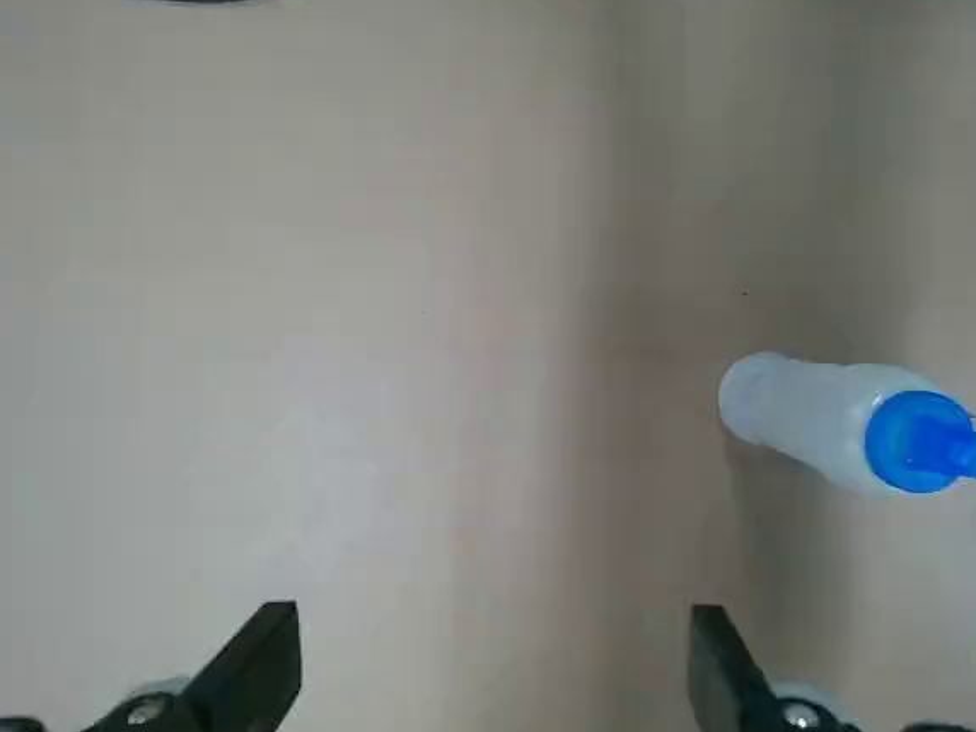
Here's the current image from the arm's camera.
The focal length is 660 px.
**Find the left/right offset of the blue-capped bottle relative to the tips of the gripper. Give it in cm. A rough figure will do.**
In the left-right direction, the blue-capped bottle is displaced from the claw by 21 centimeters right.

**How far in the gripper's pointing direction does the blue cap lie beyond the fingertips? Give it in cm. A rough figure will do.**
Looking down the gripper's axis, the fingertips are behind the blue cap by 23 centimeters.

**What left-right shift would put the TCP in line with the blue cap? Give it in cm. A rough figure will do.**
Centering the tool tip on the blue cap calls for a sideways translation of 23 centimeters right.

